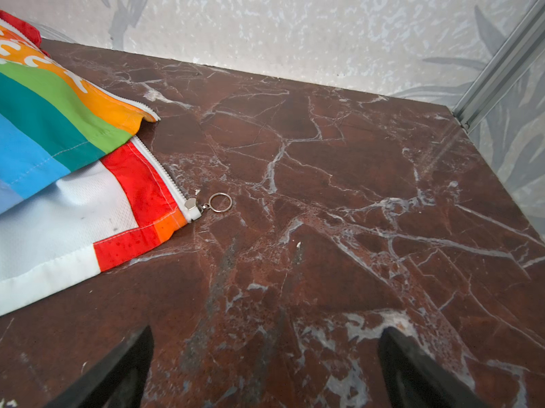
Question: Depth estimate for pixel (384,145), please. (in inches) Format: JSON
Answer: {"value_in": 11.7}

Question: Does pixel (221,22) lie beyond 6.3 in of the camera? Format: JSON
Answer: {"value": true}

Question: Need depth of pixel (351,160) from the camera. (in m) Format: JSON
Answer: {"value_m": 0.268}

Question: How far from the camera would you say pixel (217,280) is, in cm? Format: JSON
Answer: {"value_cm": 16.6}

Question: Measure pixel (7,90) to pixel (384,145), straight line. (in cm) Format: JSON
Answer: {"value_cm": 39.7}

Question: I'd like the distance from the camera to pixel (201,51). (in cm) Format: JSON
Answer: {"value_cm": 37.8}

